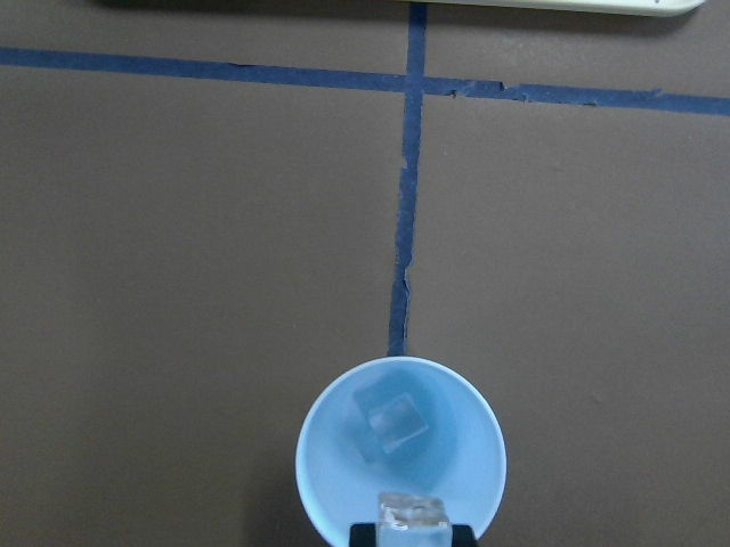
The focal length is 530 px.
Q1. Compute the depth of the spot at pixel (293, 46) in camera coordinates. I need it in centimetres. Just the number.
A1. 29.0

Q2. Camera-to-spot at pixel (177, 460) range, in centimetres? Just the number.
A2. 27.3

Q3. How far is the spot at pixel (272, 207) from where the picture was taken, in centimetres? Just the number.
A3. 28.3

